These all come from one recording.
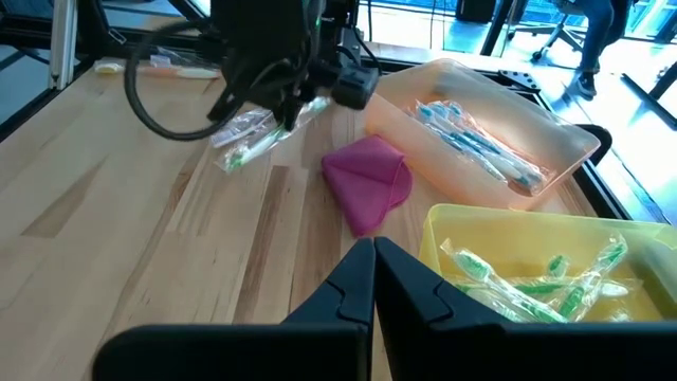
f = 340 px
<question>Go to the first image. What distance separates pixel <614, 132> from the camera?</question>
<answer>2397 mm.</answer>
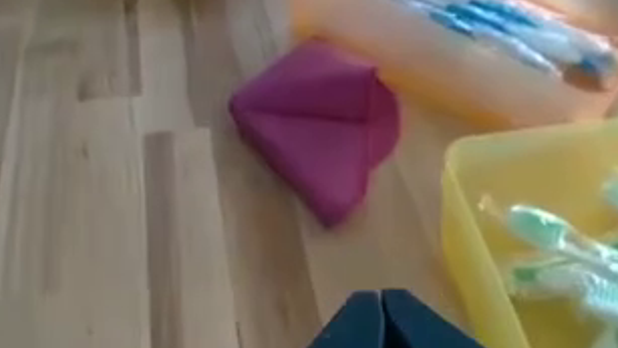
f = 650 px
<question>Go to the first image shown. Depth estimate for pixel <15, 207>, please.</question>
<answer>333 mm.</answer>
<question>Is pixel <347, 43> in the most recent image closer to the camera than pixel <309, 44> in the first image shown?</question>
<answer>No.</answer>
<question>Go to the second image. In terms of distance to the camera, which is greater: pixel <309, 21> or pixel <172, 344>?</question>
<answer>Pixel <309, 21>.</answer>
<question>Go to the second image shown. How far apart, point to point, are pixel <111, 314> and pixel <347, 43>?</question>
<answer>251 mm.</answer>
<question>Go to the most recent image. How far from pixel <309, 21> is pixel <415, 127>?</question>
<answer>119 mm.</answer>
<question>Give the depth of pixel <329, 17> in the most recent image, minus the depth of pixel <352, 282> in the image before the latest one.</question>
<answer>395 mm.</answer>
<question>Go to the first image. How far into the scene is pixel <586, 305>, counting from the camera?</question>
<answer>286 mm.</answer>
